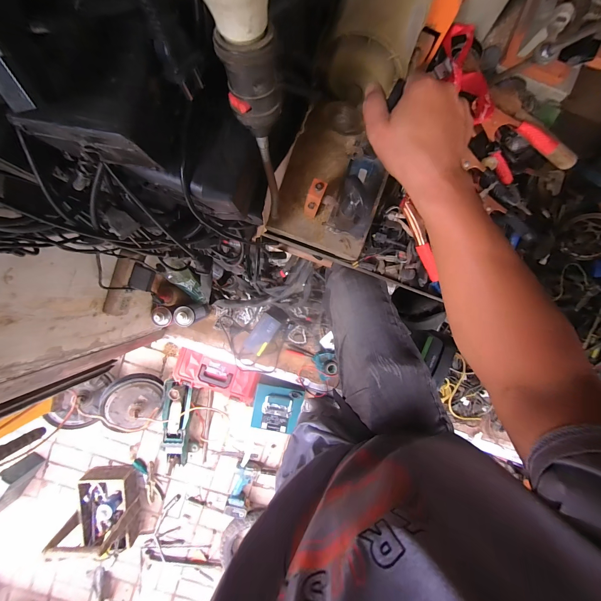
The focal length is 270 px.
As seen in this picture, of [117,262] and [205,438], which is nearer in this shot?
[117,262]

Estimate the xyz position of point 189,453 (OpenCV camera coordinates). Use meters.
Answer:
(-0.532, 0.731, 1.283)

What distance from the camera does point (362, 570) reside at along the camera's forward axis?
0.200 metres

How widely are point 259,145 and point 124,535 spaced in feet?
5.570

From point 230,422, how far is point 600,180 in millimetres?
1705

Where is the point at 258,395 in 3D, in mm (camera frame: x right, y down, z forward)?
(-152, 342, 970)

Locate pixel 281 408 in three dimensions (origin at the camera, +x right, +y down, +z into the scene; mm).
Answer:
(-71, 396, 982)

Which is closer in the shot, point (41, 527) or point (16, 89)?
point (16, 89)

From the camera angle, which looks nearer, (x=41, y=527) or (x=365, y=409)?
(x=365, y=409)

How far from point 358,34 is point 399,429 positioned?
1.718 ft

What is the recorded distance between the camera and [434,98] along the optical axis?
0.235 metres

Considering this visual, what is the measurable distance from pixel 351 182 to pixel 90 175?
29.8 centimetres

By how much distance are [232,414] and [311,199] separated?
4.036 ft

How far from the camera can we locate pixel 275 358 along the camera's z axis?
100.6cm

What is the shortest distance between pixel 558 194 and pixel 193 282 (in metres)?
1.286

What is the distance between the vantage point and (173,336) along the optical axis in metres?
0.983

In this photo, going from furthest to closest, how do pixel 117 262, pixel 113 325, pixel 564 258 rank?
pixel 564 258
pixel 113 325
pixel 117 262

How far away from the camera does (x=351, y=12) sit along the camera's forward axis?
0.945ft

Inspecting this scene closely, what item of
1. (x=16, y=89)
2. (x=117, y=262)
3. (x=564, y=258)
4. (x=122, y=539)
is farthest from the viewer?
(x=122, y=539)

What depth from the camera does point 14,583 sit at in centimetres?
127.1

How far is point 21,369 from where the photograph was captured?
0.469m

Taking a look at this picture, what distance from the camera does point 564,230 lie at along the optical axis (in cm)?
96.1

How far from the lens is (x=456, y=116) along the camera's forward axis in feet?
0.812
